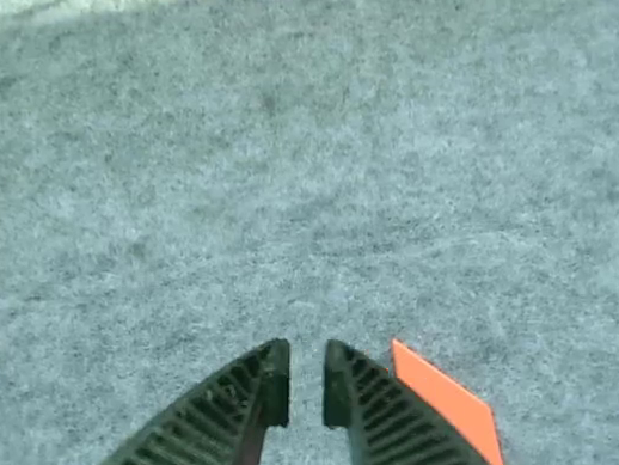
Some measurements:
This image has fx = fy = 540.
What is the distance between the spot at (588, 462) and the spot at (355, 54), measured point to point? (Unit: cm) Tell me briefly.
Going straight from the spot at (588, 462) to the spot at (355, 54) covers 15.7 centimetres.
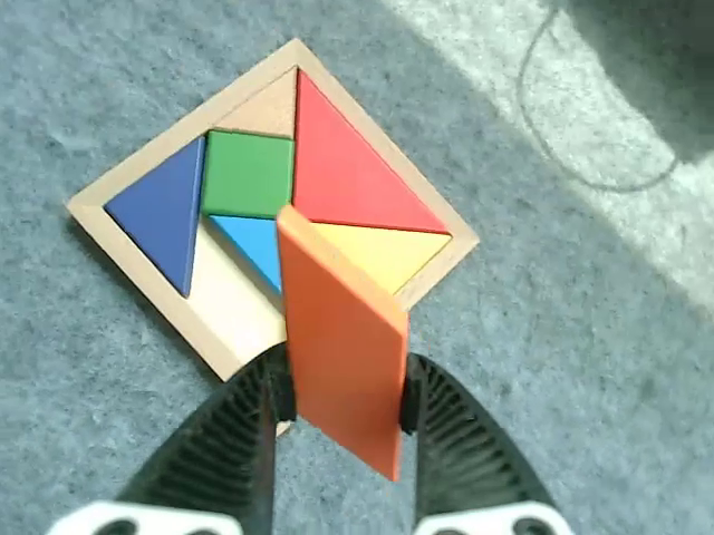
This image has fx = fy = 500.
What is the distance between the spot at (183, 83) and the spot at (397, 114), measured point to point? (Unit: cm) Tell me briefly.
Going straight from the spot at (183, 83) to the spot at (397, 114) covers 9.6 centimetres.
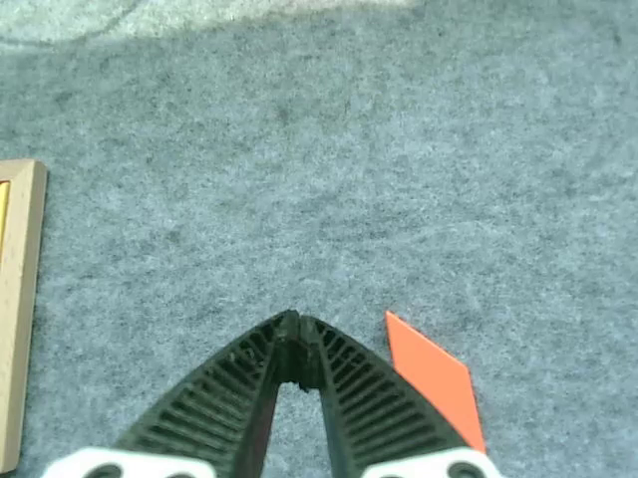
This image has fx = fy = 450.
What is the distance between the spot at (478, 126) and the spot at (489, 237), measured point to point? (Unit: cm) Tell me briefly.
Going straight from the spot at (478, 126) to the spot at (489, 237) covers 4.9 centimetres.
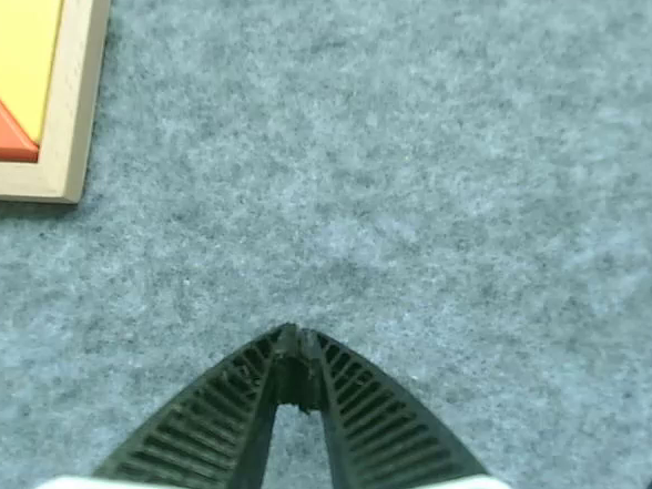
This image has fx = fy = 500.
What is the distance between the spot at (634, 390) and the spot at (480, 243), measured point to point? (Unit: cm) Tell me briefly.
Going straight from the spot at (634, 390) to the spot at (480, 243) covers 5.2 centimetres.
